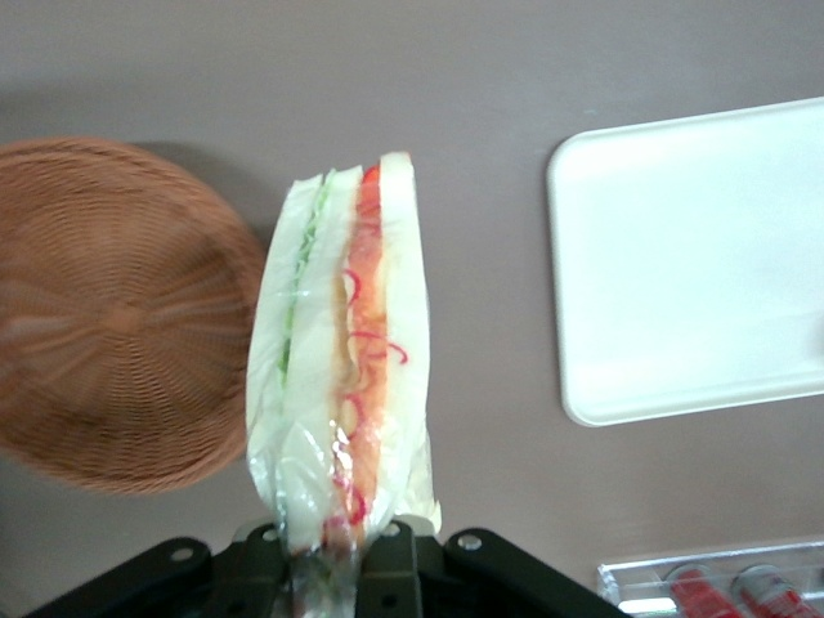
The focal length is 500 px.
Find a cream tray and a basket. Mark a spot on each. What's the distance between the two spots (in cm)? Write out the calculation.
Cream tray: at (695, 258), depth: about 44.2 cm
Basket: at (111, 316), depth: about 43.1 cm
Difference in the image plane: about 51.6 cm
Depth difference = 44.2 - 43.1 = 1.1 cm
Straight-line distance = sqrt(difference in the image plane^2 + depth difference^2) = sqrt(51.6^2 + 1.1^2) = 51.6 cm
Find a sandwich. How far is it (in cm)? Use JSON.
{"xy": [346, 374], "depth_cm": 12.0}
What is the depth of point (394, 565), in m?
0.100
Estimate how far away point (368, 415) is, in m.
0.115
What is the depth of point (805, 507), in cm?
51.4
